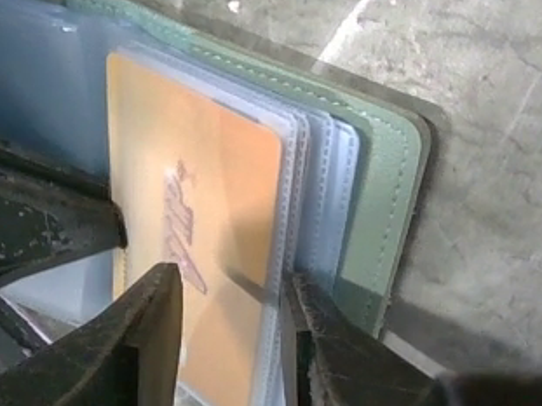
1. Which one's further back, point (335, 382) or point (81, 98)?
point (81, 98)
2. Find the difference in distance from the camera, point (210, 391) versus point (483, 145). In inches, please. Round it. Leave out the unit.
2
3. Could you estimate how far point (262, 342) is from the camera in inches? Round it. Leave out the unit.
6
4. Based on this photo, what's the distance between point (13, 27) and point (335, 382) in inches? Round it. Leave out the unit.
6
